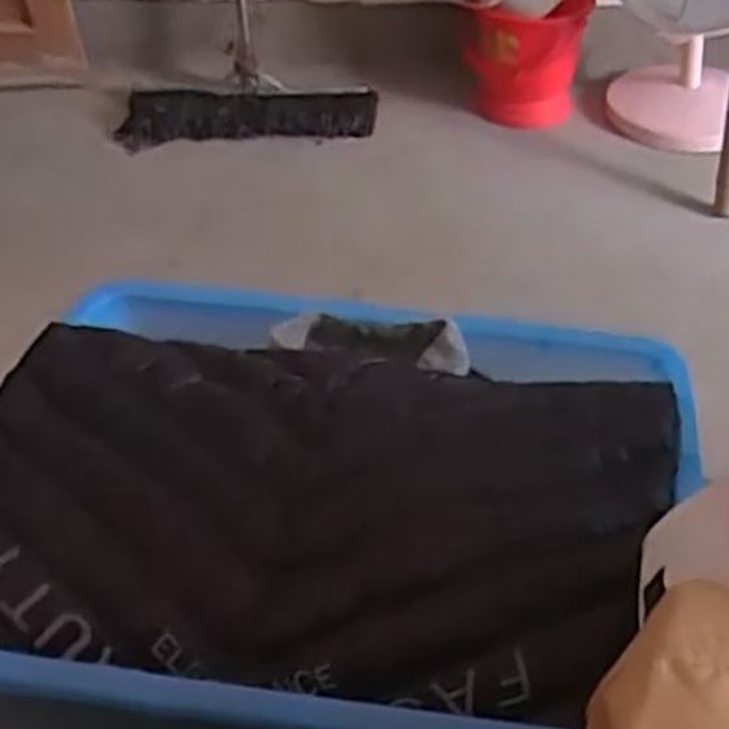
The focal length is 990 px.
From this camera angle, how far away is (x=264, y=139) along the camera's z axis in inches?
80.05

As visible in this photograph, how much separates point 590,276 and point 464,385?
3.056ft

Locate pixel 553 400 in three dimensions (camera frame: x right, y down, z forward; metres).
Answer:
(0.163, 0.031, 0.839)

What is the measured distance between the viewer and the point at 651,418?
2.700 feet

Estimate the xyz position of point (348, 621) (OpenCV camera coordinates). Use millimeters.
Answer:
(-11, 182, 698)

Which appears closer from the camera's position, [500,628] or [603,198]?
[500,628]

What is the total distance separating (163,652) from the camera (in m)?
0.701

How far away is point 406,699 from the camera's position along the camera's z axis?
2.155ft

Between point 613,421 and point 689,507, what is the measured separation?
0.202m

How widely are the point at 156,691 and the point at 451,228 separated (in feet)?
4.393

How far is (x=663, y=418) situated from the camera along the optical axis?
0.821m

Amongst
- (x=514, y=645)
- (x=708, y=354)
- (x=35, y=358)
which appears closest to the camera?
(x=514, y=645)

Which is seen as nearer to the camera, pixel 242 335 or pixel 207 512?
pixel 207 512

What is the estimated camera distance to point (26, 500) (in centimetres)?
76.8

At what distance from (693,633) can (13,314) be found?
154.9 centimetres

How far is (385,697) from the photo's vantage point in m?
0.665

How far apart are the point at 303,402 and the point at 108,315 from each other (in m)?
0.307

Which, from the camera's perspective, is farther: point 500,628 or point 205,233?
point 205,233

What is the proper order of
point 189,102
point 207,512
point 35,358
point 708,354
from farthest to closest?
point 189,102 → point 708,354 → point 35,358 → point 207,512

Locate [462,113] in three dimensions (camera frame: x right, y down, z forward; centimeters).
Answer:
(20.9, -51.6, 209.9)

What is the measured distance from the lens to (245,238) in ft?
6.320

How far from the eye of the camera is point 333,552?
2.403 ft

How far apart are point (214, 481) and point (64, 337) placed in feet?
0.835
